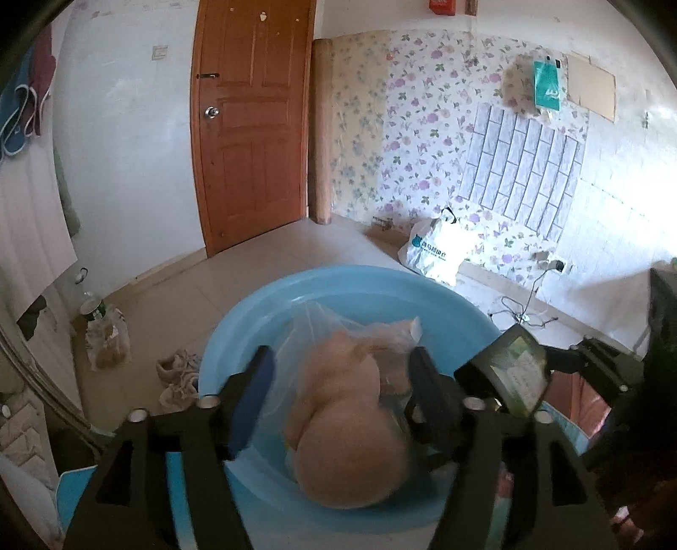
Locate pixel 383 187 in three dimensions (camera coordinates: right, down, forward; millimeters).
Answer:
(287, -631, 1602)

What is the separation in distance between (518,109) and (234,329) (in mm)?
1519

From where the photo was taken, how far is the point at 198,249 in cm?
140.6

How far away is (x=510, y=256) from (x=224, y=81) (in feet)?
6.226

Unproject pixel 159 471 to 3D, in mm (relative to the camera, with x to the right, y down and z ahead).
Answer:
(-53, 55, 48)

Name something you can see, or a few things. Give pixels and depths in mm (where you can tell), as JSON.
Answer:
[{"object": "wooden door", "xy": [253, 126], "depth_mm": 1310}, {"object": "clear plastic bag", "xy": [289, 353]}, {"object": "light blue basin", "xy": [237, 321], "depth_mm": 207}, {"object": "white shopping bag", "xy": [436, 253], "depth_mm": 1323}, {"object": "bottle", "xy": [503, 372], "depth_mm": 123}]

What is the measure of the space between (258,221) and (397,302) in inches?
63.05

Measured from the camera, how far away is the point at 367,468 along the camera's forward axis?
0.088 metres

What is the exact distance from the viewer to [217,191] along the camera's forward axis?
4.401 feet

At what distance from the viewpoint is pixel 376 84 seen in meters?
1.264

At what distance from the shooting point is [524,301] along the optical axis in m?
1.237

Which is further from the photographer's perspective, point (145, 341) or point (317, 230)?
point (317, 230)

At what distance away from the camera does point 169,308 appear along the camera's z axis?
1091mm

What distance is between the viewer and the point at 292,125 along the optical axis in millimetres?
1515

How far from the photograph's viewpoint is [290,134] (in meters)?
1.546

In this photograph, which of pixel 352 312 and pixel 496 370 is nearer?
pixel 496 370

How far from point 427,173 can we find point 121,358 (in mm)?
1849

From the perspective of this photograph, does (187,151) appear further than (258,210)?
No
